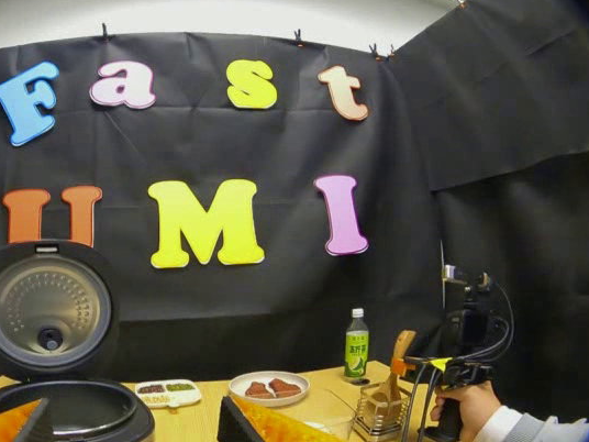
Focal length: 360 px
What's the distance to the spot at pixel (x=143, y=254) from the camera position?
99.4 cm.
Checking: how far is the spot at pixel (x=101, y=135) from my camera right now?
101.3 cm.
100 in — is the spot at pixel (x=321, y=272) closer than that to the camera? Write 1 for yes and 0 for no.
1
